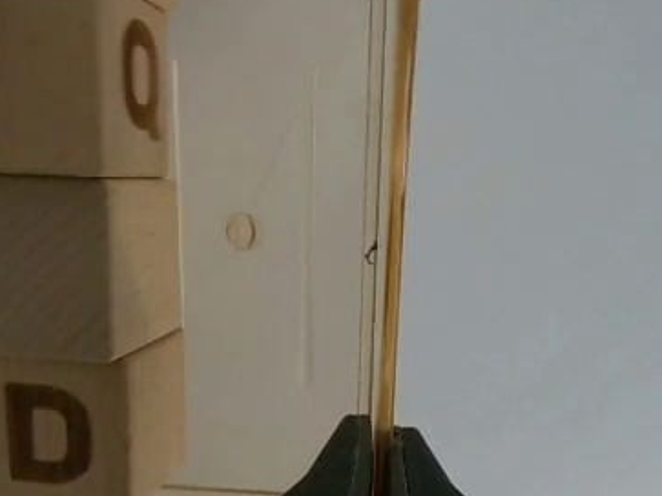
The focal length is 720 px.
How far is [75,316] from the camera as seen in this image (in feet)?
0.390

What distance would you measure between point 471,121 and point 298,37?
0.426 meters

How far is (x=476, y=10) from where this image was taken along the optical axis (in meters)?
0.536

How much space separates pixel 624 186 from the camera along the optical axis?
0.561 m

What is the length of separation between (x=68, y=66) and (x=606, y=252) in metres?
0.538

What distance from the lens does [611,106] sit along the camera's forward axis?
54.8cm

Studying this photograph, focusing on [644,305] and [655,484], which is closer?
[644,305]

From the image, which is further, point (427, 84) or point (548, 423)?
point (548, 423)

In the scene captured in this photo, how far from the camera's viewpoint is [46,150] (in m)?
0.114

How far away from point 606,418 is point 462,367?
0.453 feet

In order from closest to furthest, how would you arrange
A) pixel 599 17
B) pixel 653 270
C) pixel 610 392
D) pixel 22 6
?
pixel 22 6
pixel 599 17
pixel 653 270
pixel 610 392

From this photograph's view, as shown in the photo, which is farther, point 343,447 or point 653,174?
point 653,174

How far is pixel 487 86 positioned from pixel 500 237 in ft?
0.405

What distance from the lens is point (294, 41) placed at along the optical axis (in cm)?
16.3

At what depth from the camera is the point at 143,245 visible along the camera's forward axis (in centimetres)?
12.8

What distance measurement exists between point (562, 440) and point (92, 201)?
0.609 m

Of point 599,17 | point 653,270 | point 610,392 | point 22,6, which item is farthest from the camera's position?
point 610,392

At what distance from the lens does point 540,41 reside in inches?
21.25

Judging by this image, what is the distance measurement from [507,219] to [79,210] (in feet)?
1.675

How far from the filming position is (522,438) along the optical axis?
0.649 m

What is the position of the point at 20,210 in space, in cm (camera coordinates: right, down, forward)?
(-4.8, -0.5, 11.6)

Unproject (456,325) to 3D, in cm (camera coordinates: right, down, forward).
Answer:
(11.4, 7.0, 63.8)

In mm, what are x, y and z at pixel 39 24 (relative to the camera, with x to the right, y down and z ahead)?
(-42, -32, 111)
